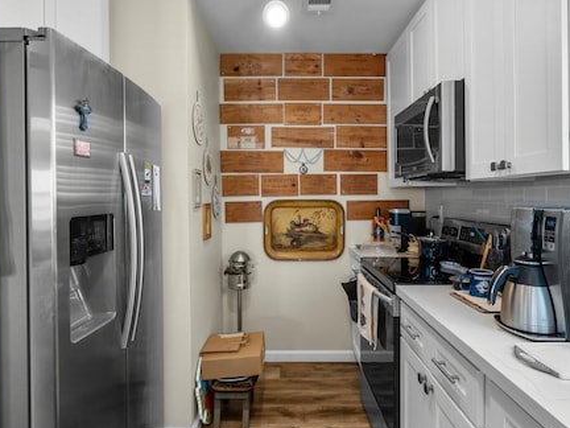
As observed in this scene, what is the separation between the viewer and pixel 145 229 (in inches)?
80.7

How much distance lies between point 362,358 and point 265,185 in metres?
1.54

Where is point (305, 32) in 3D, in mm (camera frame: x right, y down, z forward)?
(150, -1272, 3105)

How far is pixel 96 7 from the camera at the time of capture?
2.32 meters

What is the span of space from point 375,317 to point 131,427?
122 centimetres

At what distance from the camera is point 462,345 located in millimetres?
1246

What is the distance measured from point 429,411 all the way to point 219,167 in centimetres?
250

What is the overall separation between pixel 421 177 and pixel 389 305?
1.04 m

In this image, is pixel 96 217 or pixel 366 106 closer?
pixel 96 217

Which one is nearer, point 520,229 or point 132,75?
point 520,229

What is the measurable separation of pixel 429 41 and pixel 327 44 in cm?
111

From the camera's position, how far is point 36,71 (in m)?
1.29

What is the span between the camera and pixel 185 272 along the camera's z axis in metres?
2.45

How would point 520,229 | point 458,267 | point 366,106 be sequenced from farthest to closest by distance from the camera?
1. point 366,106
2. point 458,267
3. point 520,229

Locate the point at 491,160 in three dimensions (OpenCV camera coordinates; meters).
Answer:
(0.84, -0.22, 1.73)

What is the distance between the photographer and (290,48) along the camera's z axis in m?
3.45

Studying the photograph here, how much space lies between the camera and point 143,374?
200 cm

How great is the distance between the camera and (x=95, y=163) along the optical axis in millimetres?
1558

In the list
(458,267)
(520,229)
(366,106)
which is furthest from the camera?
(366,106)

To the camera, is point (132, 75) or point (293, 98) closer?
point (132, 75)

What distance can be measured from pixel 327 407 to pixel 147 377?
4.13ft

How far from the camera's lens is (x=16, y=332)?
1.28 meters

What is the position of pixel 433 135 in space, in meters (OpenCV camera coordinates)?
(0.72, -0.38, 2.09)
